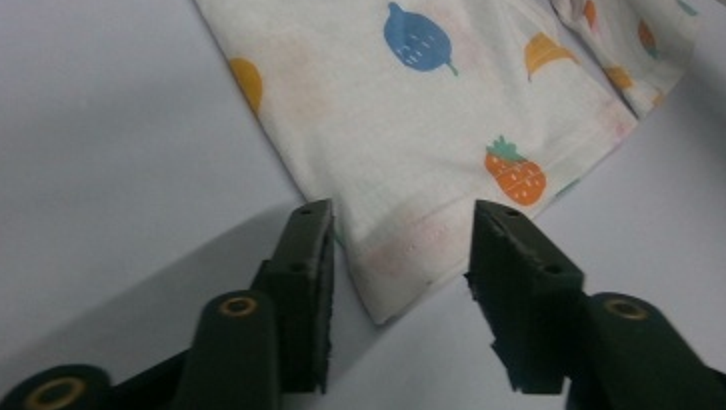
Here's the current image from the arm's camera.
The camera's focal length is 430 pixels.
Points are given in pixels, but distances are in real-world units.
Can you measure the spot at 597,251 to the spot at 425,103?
8.6 cm
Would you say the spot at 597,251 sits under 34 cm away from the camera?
yes
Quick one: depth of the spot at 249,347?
5.7 cm
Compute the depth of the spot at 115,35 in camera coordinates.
10.8 cm
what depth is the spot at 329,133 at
12.4 cm
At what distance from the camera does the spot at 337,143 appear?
12.3 cm
